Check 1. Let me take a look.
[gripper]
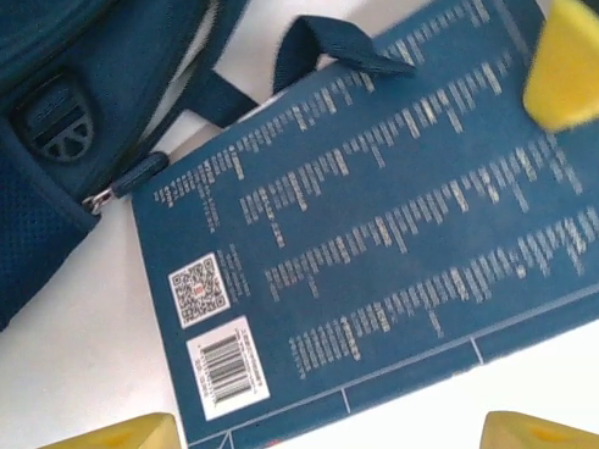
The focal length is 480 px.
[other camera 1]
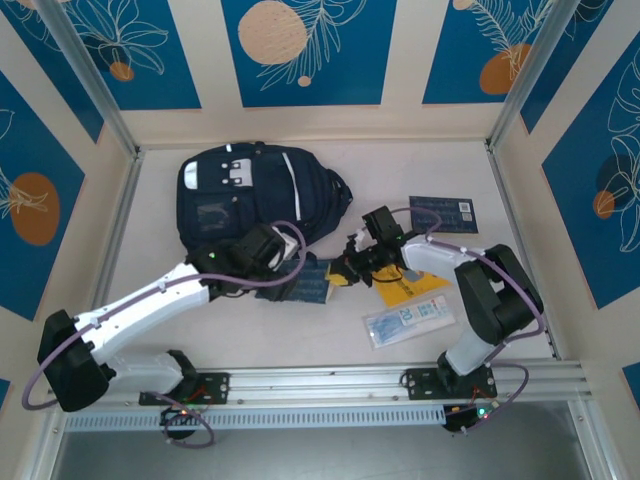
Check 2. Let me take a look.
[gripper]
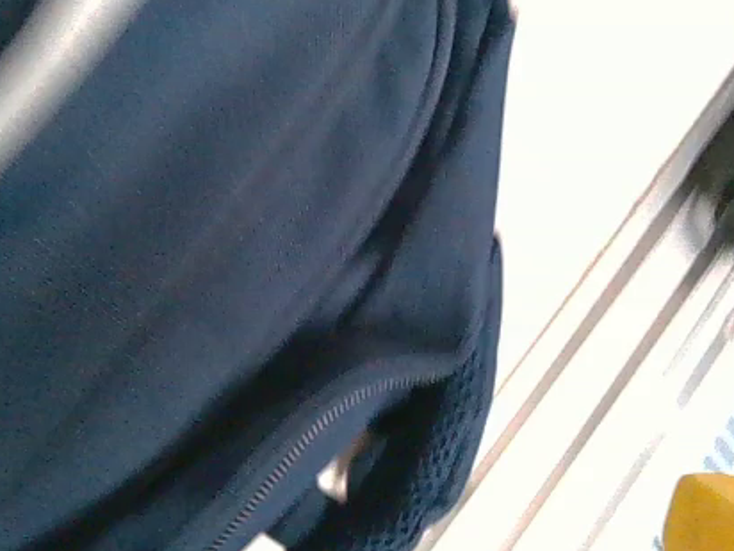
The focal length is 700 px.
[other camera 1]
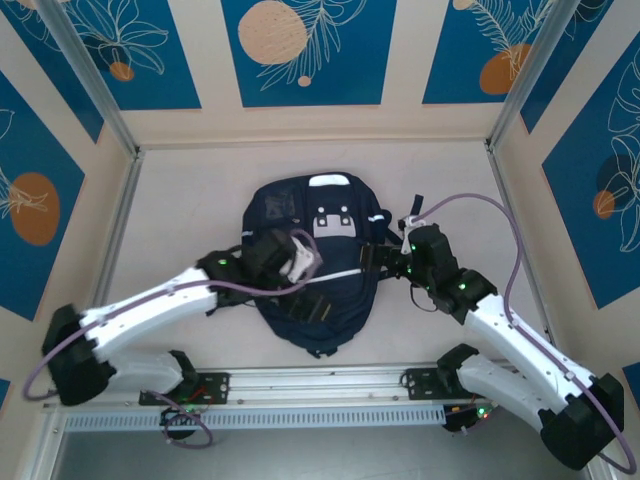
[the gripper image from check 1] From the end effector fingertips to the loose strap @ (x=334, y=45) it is 5.5in.
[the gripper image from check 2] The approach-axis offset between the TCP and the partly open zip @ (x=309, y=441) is 2.6in.
